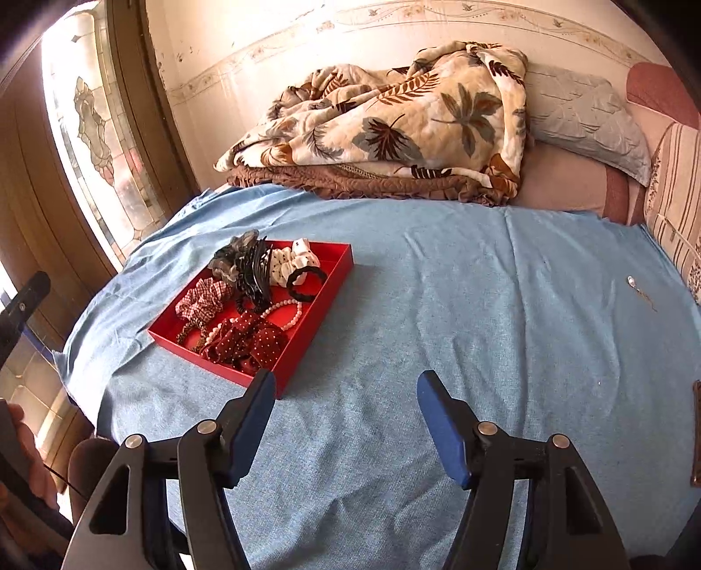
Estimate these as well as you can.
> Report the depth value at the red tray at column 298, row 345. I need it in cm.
28.1 centimetres
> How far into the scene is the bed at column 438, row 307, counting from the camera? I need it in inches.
12.5 inches
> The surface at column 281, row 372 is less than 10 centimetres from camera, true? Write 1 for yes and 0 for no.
0
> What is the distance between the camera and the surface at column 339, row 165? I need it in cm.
57.3 centimetres
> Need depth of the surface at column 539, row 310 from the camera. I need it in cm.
27.8 centimetres
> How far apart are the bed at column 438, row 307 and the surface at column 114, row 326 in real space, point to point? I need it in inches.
23.1 inches
